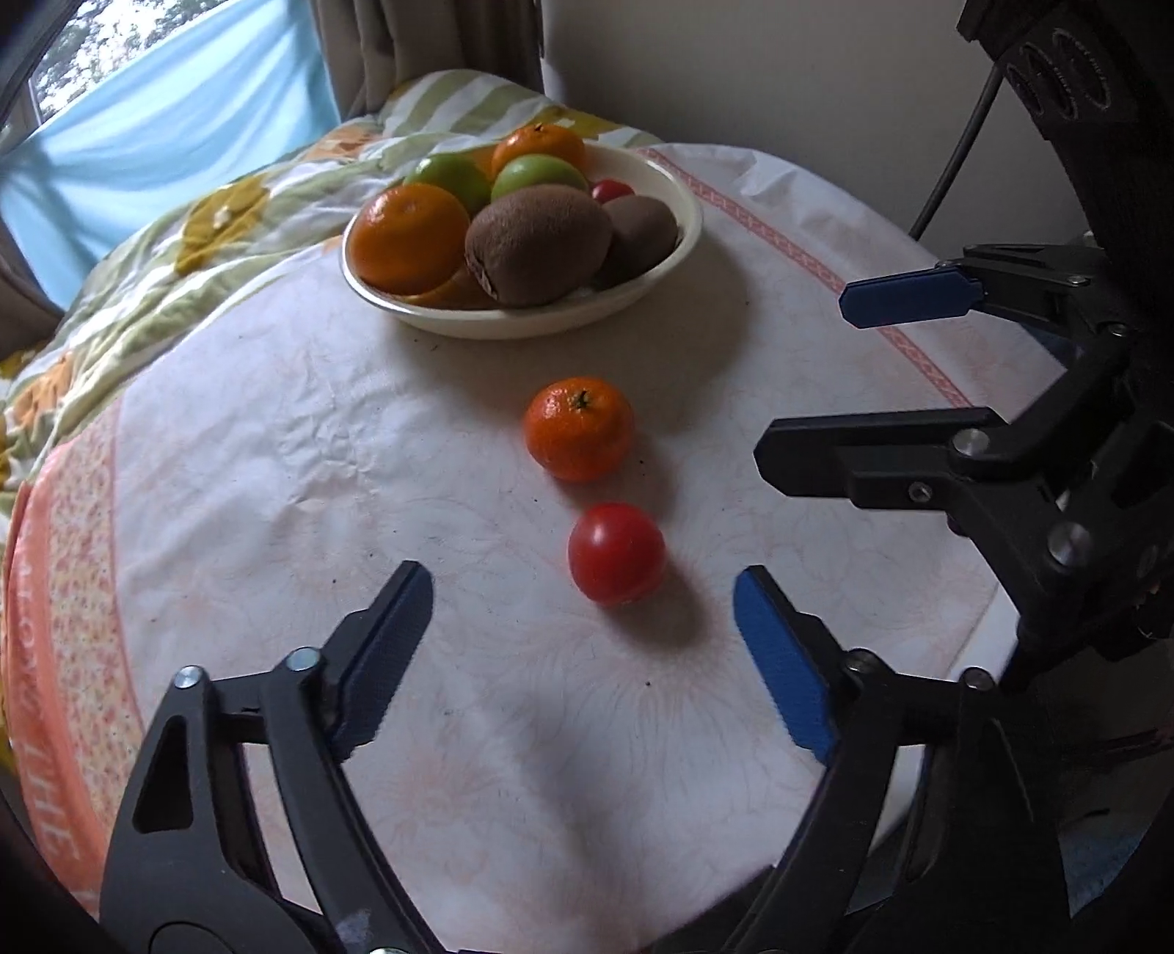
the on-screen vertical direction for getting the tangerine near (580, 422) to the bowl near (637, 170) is up
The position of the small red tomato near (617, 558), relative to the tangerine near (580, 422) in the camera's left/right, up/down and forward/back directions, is 11 mm to the right, 41 mm down and 18 mm back.
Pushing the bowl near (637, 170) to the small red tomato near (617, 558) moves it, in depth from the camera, closer
